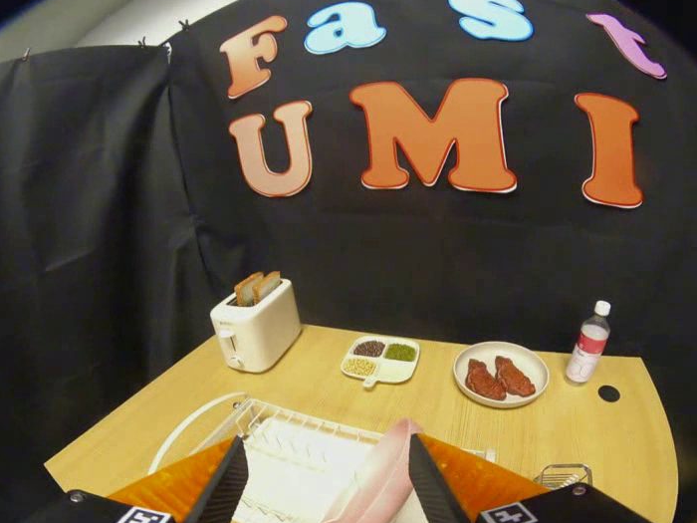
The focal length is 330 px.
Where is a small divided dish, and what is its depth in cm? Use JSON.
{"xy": [376, 366], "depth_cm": 67.5}
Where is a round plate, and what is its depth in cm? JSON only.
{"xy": [482, 351], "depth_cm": 65.6}
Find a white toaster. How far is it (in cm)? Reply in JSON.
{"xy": [257, 331], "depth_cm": 66.7}
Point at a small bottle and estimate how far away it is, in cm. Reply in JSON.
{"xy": [592, 336], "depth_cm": 45.0}
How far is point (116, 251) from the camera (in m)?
0.882
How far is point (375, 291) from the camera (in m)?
0.876
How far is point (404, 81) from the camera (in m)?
0.552
